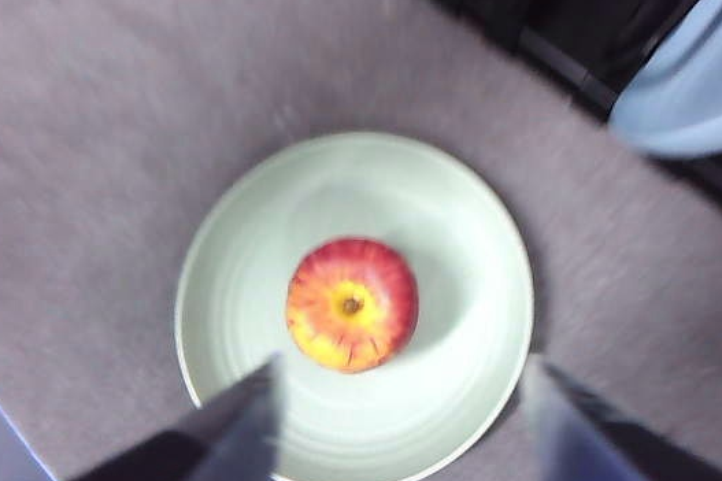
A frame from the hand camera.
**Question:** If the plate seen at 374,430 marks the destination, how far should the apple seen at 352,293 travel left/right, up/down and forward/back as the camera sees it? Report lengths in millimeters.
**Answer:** right: 8, down: 78 and forward: 41

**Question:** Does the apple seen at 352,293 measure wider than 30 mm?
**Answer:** yes

